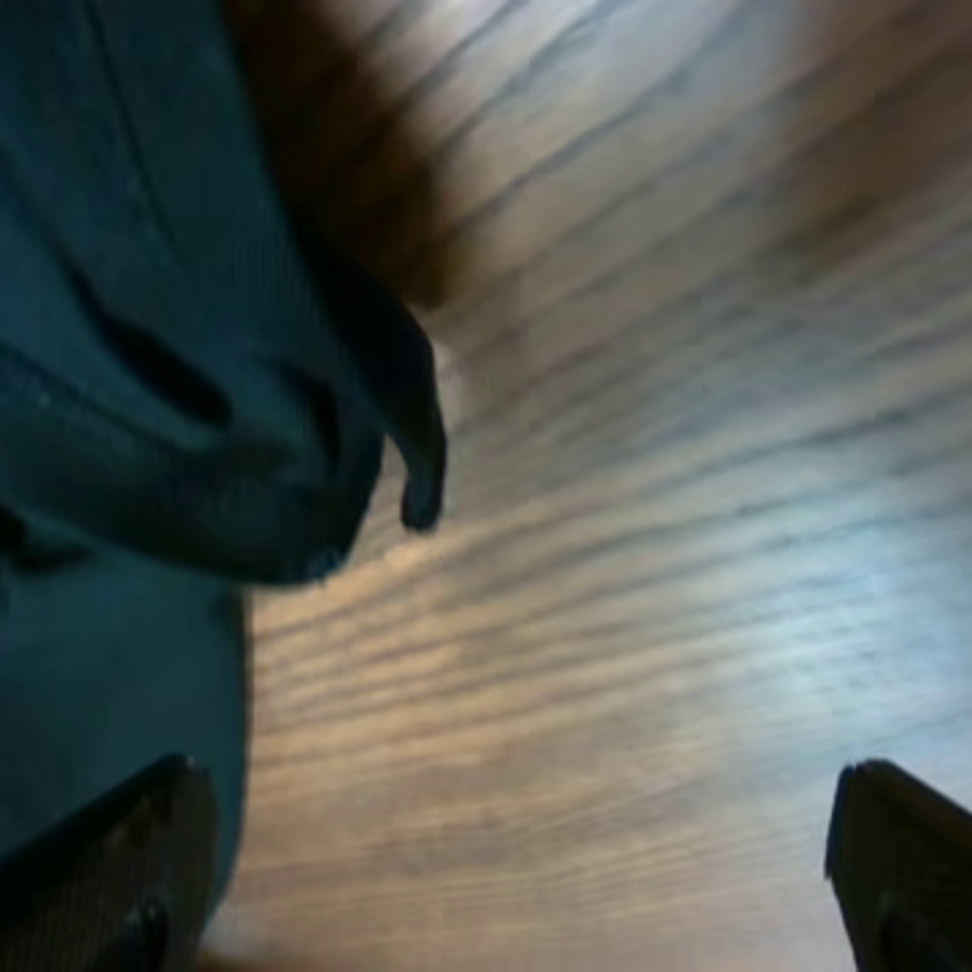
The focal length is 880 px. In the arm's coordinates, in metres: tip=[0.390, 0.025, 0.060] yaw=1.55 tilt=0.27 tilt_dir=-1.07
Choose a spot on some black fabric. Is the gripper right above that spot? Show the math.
Black fabric: at (47, 387)
Spot straight below the gripper: (616, 480)
Gap right in the picture ≈ -0.079 m
Gap up in the picture ≈ 0.024 m
Picture right, in the arm's axes = (cos(yaw), sin(yaw)) = (cos(1.55), sin(1.55)) = (0.021, 1.000)
Picture up, in the arm's axes = (-sin(yaw), cos(yaw)) = (-1.000, 0.021)
Move = gap right × picture right + gap up × picture up = -0.079 × (0.021, 1.000) + 0.024 × (-1.000, 0.021) = (-0.026, -0.078) m
Target = tip + move = (0.390, 0.025) + (-0.026, -0.078) = (0.364, -0.053) m
Length of the move = √((-0.026)² + (-0.078)²) = 0.082 m
Lined up (within 0.02 m)? 0.082 ≥ 0.02, so no
